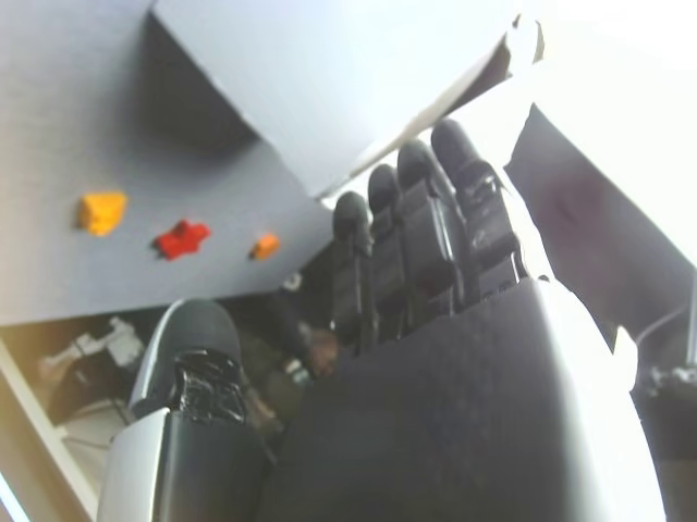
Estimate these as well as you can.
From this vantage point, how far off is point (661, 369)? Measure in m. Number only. 0.424
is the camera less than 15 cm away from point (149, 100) nope
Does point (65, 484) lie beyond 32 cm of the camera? yep
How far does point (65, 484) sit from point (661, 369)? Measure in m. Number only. 0.794
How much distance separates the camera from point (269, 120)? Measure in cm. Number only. 19.6
